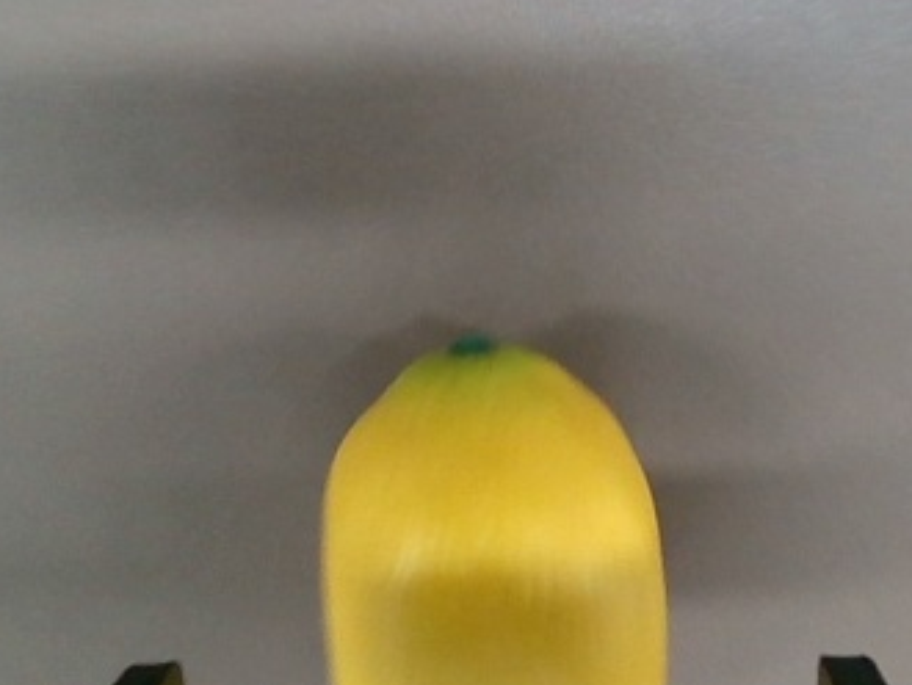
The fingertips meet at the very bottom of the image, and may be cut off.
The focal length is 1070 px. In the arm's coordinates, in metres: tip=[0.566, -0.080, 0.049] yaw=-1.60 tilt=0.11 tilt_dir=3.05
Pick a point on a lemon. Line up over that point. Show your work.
Lemon: pixel (496, 592)
Spot straight below the gripper: (503, 677)
Gap right in the picture ≈ -0.001 m
Gap up in the picture ≈ 0.013 m
Picture right, in the arm's axes = (cos(yaw), sin(yaw)) = (cos(-1.60), sin(-1.60)) = (-0.029, -1.000)
Picture up, in the arm's axes = (-sin(yaw), cos(yaw)) = (1.000, -0.029)
Move = gap right × picture right + gap up × picture up = -0.001 × (-0.029, -1.000) + 0.013 × (1.000, -0.029) = (0.013, 0.001) m
Target = tip + move = (0.566, -0.080) + (0.013, 0.001) = (0.579, -0.079) m
Distance to move = √(0.013² + 0.001²) = 0.013 m
Lined up to begin with (within 0.02 m)? 0.013 < 0.02, so yes
